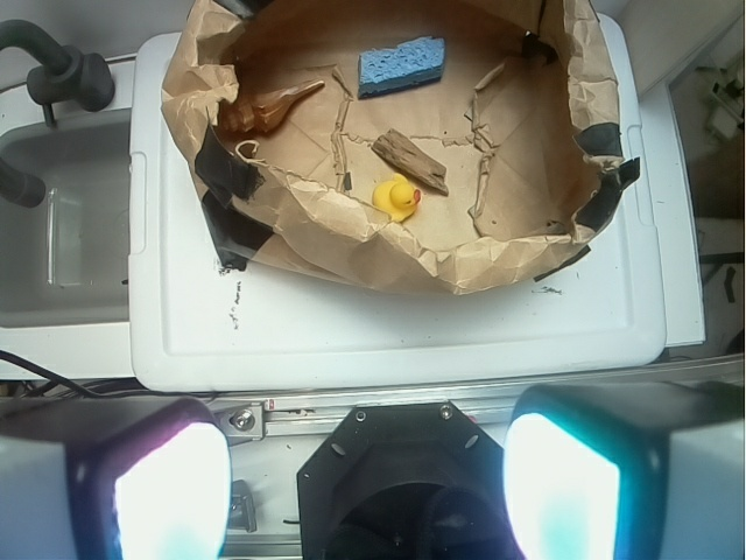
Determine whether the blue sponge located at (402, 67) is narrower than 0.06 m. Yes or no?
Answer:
Yes
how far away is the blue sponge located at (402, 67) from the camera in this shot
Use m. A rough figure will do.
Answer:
Somewhere near 0.28 m.
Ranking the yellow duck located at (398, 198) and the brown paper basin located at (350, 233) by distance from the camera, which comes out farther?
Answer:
The yellow duck lies farther out.
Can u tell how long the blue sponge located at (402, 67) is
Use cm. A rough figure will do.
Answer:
7 cm.
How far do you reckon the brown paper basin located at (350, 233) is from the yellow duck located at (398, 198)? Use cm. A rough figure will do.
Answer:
Roughly 10 cm.
